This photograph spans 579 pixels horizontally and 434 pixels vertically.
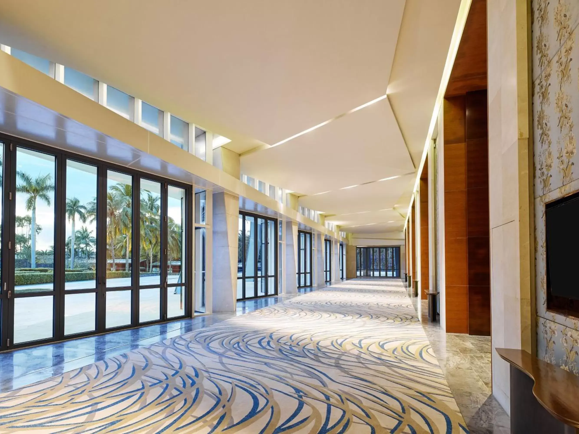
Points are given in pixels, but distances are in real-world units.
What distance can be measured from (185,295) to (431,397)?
699 cm

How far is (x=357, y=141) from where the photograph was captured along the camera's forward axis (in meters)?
10.6

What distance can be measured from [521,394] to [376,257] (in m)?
36.4

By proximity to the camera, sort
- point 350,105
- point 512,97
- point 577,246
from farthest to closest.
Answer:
point 350,105
point 512,97
point 577,246

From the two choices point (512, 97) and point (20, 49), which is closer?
point (512, 97)

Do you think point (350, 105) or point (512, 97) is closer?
point (512, 97)

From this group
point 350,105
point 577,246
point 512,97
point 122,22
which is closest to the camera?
point 577,246

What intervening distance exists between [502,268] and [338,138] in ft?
23.0

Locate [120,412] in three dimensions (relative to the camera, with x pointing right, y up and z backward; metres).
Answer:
(-1.42, -1.65, -3.64)

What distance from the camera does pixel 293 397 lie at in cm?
409

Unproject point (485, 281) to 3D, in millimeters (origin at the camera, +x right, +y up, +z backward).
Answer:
(3271, -1084, -7363)

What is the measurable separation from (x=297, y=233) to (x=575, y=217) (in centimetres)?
1735

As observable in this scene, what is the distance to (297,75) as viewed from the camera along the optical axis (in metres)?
6.79

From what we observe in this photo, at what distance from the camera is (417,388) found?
440 centimetres

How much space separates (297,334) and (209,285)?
410 cm

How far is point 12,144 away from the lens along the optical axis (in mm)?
6199

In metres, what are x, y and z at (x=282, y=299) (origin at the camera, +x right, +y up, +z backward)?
(-0.26, -2.84, -14.96)

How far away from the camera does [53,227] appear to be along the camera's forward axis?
6.90 m

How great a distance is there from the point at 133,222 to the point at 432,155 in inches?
265

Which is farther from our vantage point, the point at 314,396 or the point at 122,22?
the point at 122,22

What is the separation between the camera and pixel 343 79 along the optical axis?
707cm

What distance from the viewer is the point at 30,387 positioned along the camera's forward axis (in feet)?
14.3

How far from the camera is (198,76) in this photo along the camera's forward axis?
21.9ft
